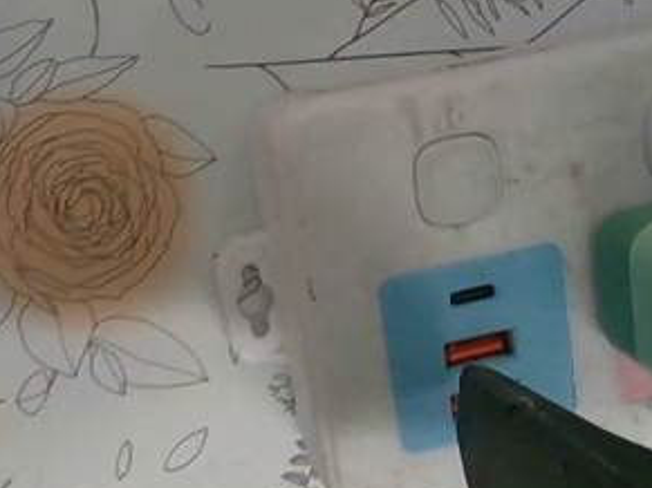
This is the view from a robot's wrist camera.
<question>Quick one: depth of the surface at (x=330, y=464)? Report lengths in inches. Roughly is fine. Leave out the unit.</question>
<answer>6</answer>
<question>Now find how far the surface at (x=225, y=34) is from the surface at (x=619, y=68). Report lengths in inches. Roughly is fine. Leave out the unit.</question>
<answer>3</answer>
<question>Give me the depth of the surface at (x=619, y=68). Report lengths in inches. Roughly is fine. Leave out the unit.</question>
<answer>6</answer>
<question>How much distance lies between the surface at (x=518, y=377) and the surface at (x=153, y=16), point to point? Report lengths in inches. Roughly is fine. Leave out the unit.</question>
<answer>4</answer>
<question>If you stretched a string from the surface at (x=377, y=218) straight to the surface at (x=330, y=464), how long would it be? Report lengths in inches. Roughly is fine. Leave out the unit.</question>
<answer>2</answer>
